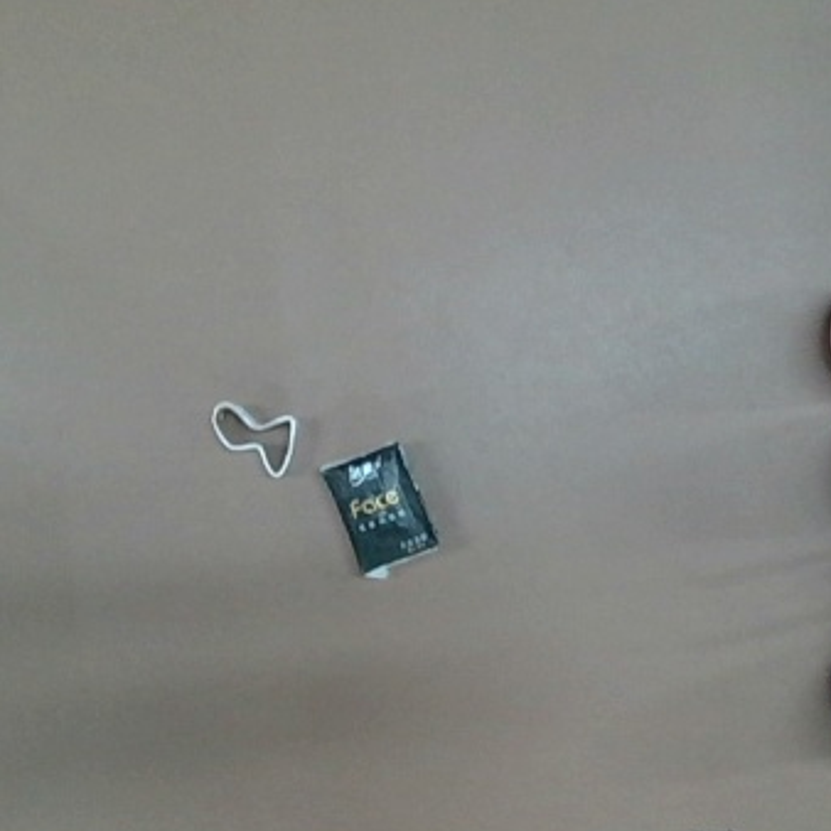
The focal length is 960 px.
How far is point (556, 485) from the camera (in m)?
0.633
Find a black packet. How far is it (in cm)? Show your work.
Pixel: (374, 490)
Edge pixels: (360, 455), (401, 561)
Size in the image = √((401 − 360)² + (561 − 455)²) = 114 px
Physical size ≈ 7.2 cm
Depth = focal length × physical size / size in the image = 960 × 7.2 / 114 = 60.6 cm
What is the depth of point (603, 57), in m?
0.606
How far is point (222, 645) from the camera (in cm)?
64.3
